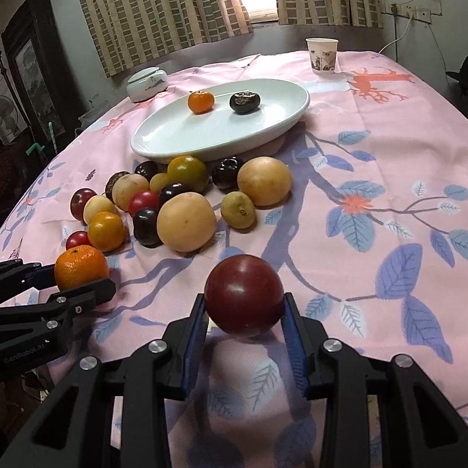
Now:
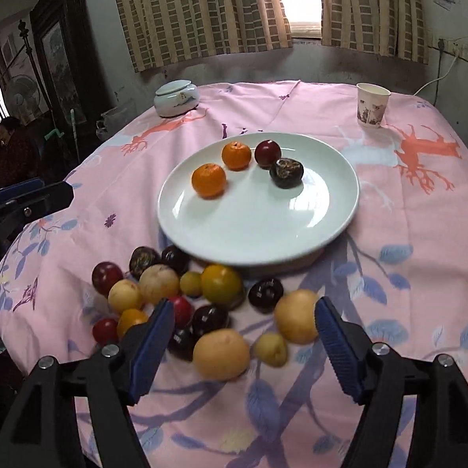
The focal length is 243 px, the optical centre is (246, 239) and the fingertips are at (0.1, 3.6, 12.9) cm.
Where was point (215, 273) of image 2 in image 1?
[180, 161]
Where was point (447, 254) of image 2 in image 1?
[406, 132]
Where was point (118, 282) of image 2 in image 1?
[93, 196]
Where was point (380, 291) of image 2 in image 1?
[345, 163]
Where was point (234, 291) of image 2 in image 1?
[198, 172]
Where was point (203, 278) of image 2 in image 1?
[169, 170]
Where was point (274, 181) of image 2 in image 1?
[234, 111]
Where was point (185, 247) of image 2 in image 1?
[153, 153]
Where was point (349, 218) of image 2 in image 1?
[301, 109]
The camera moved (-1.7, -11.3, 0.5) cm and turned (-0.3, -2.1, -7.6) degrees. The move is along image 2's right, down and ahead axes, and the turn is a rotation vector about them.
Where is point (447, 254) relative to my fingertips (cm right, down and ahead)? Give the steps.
Same point in image 1: (406, 132)
Lens distortion: too large to triangulate
Depth by eye ≈ 20.3 cm
Right of the camera ≈ 22.6 cm
Down from the camera ≈ 1.7 cm
Offset = (right, down, depth) - fingertips = (22.6, 1.7, 20.3) - (0.1, 3.6, 12.9) = (22.5, -1.9, 7.4) cm
Would closing now pinch that exact spot? no
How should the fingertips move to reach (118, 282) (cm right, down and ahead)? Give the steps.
Same point in image 1: (93, 196)
Lens distortion: too large to triangulate
Depth by eye ≈ 22.6 cm
Right of the camera ≈ -13.3 cm
Down from the camera ≈ 4.5 cm
Offset = (right, down, depth) - fingertips = (-13.3, 4.5, 22.6) - (0.1, 3.6, 12.9) = (-13.4, 0.9, 9.7) cm
Would closing now pinch that exact spot? no
